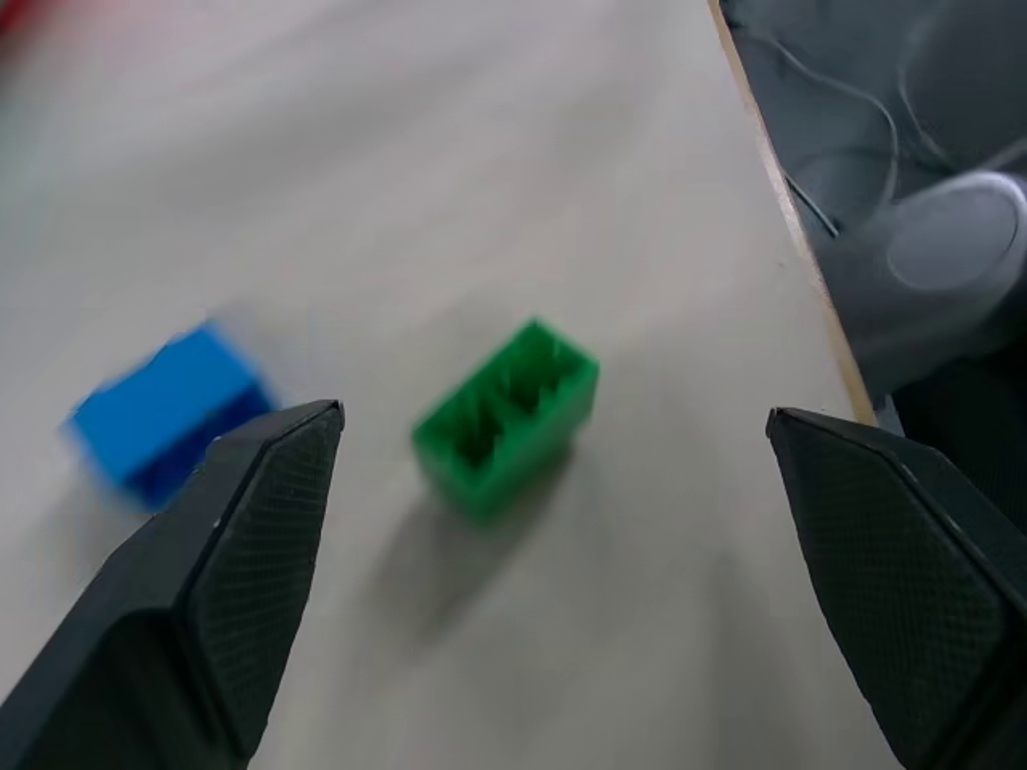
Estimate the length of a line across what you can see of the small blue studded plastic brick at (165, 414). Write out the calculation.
Actual span ≈ 3.1 cm
Edge pixels: (101, 472), (236, 353)
Apparent span = √((236 - 101)² + (472 - 353)²) = 180 px
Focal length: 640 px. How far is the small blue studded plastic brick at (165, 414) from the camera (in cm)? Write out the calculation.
Distance = focal length × actual span / apparent span = 640 × 3.1 / 180 = 11.0 cm
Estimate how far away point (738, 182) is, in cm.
16.7
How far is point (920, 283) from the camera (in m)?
0.328
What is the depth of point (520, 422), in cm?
11.3
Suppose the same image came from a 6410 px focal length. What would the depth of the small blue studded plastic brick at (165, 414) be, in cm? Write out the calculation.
Distance = focal length × actual span / apparent span = 6410 × 3.1 / 180 = 110.4 cm
